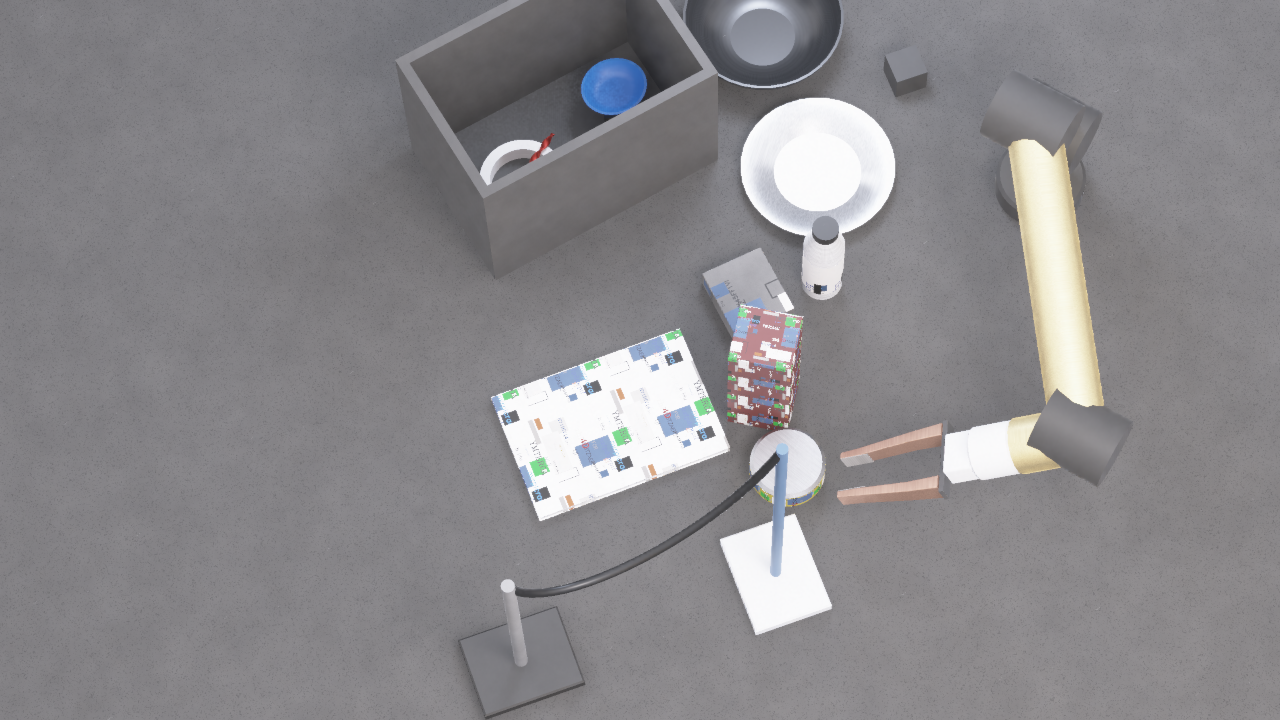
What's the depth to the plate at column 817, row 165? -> roughly 3.8m
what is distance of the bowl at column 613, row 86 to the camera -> roughly 3.8m
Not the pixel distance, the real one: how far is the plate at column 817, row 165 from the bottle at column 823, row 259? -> roughly 0.2m
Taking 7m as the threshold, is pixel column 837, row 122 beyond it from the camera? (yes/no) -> no
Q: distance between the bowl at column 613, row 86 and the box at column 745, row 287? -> roughly 0.3m
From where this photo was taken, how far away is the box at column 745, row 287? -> roughly 3.7m
